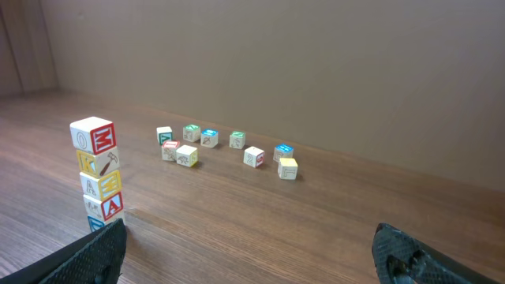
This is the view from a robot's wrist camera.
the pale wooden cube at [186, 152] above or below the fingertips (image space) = Above.
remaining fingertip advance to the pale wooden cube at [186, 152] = 36.4 centimetres.
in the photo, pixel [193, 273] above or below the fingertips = Below.
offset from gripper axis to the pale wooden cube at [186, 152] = Left: 12.4 centimetres and down: 15.1 centimetres.
